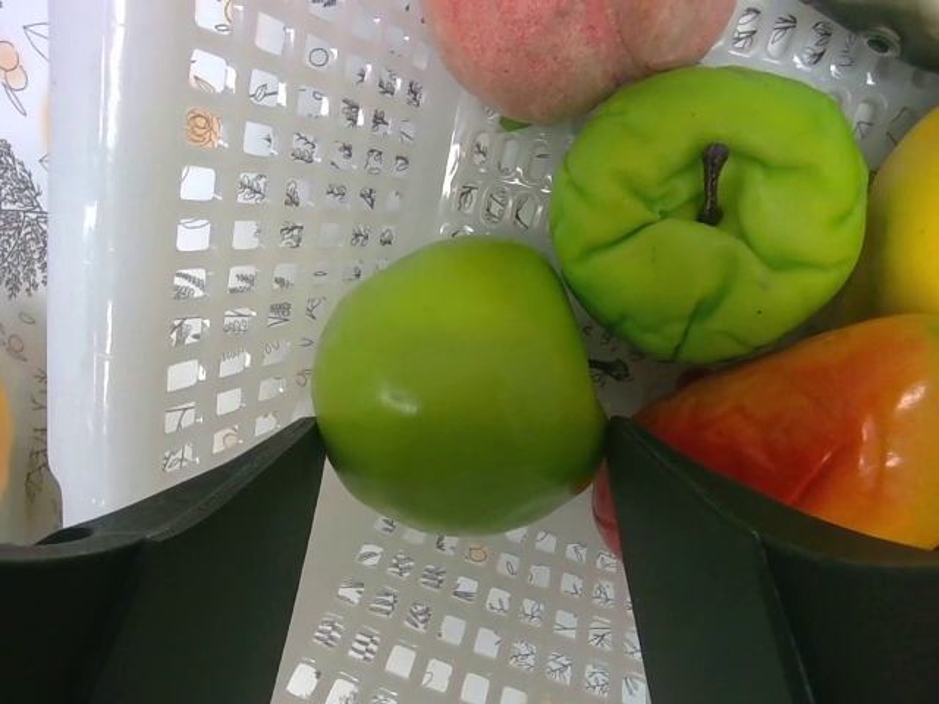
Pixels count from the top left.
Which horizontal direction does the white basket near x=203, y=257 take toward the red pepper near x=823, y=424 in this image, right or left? right
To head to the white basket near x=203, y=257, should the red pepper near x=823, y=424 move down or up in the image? up
